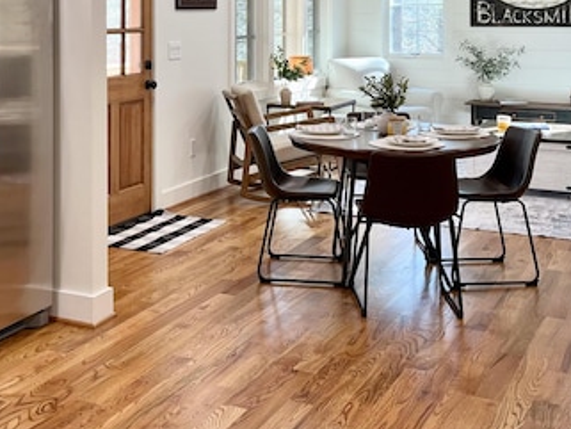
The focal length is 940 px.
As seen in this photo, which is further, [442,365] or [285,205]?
[285,205]

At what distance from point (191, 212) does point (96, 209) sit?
245 centimetres

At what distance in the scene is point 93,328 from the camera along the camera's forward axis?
4101mm

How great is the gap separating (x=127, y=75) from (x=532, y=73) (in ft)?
15.6

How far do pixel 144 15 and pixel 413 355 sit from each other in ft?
11.2

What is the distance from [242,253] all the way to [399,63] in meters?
5.01

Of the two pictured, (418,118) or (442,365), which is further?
(418,118)

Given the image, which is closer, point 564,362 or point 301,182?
point 564,362

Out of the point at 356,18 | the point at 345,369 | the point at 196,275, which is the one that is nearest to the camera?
the point at 345,369

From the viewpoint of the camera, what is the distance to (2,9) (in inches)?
141

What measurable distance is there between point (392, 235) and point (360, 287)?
1.16 metres

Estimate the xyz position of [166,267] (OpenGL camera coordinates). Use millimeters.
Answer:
(-647, -287, -5094)

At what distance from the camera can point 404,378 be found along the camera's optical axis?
11.9 ft

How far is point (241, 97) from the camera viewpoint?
650 centimetres

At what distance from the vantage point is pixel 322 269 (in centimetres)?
513

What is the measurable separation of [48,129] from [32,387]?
3.63ft

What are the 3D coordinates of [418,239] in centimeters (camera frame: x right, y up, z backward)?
(79, -14, -564)

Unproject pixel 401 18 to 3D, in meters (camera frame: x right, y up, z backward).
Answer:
(1.22, 2.07, -9.86)

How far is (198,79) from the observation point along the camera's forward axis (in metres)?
6.98

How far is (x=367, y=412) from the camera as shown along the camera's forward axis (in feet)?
10.9

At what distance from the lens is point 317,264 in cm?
522

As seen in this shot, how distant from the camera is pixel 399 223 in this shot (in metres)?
4.30

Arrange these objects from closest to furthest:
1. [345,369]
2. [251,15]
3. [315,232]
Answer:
[345,369] → [315,232] → [251,15]
